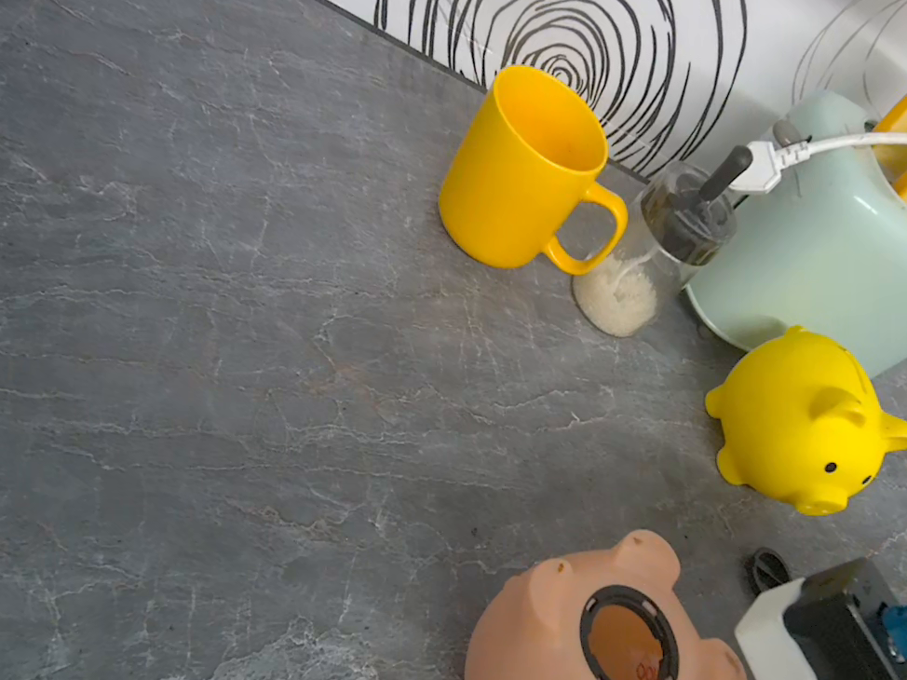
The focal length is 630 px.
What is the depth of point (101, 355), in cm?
28.5
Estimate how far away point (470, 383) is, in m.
0.38
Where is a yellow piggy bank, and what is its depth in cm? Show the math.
Pixel: (796, 409)
Opposite edges: (736, 484), (864, 372)
Apparent span = √((864 − 736)² + (484 − 372)²) = 170 px
Physical span ≈ 11.1 cm
Distance from the camera = focal length × physical span / apparent span = 630 × 11.1 / 170 = 41.1 cm
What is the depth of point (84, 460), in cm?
26.3
